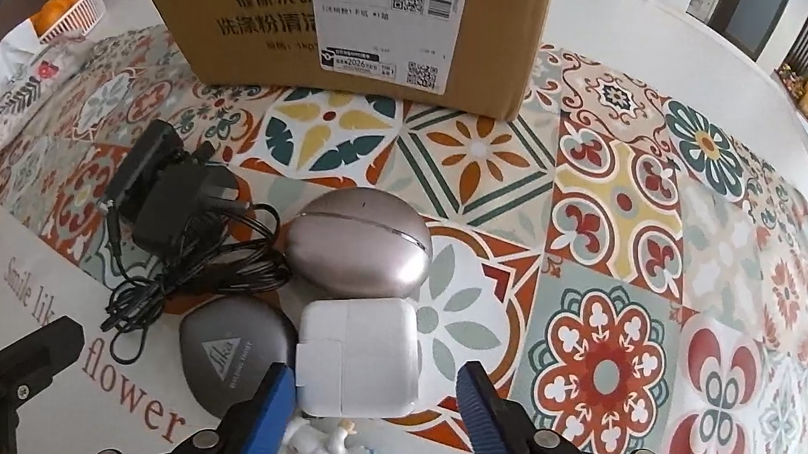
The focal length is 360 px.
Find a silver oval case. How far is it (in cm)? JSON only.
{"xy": [361, 243], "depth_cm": 14.1}
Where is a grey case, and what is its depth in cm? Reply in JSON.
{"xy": [235, 353], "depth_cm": 13.0}
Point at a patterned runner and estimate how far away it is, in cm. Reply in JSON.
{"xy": [630, 239], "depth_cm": 15.8}
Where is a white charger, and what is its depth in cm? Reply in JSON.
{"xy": [361, 360], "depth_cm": 12.4}
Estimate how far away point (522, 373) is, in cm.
14.3
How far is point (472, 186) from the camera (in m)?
0.176
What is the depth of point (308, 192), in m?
0.184
